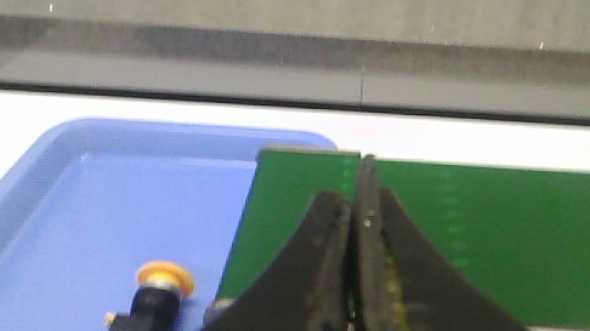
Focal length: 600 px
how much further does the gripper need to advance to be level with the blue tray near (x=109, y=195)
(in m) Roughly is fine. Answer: The blue tray near (x=109, y=195) is 0.34 m ahead.
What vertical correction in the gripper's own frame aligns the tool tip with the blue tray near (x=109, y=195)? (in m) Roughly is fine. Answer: Move the gripper 0.18 m down.
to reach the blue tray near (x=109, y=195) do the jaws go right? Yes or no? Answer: No
